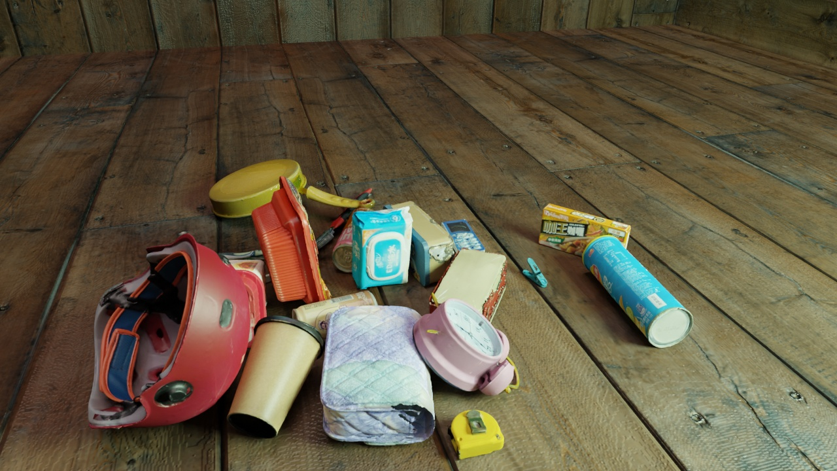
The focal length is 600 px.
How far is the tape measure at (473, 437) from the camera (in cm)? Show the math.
Edges: (451, 440), (500, 429)
Actual size parallel to the image plane ≈ 5.9 cm
Size in pixels = sqrt((500 - 451)^2 + (440 - 429)^2) = 50 px
Depth = focal length * actual size / size in pixels = 600 * 5.9 / 50 = 70.8 cm
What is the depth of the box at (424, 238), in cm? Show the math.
Edges: (399, 203), (435, 283)
Actual size parallel to the image plane ≈ 15.2 cm
Size in pixels = sqrt((435 - 399)^2 + (283 - 203)^2) = 88 px
Depth = focal length * actual size / size in pixels = 600 * 15.2 / 88 = 103.6 cm
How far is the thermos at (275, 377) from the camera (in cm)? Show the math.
Edges: (294, 319), (256, 437)
Actual size parallel to the image plane ≈ 15.2 cm
Size in pixels = sqrt((294 - 256)^2 + (437 - 319)^2) = 124 px
Depth = focal length * actual size / size in pixels = 600 * 15.2 / 124 = 73.5 cm
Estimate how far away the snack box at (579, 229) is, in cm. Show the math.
Edges: (541, 223), (627, 246)
Actual size parallel to the image plane ≈ 15.8 cm
Size in pixels = sqrt((627 - 541)^2 + (246 - 223)^2) = 89 px
Depth = focal length * actual size / size in pixels = 600 * 15.8 / 89 = 106.5 cm
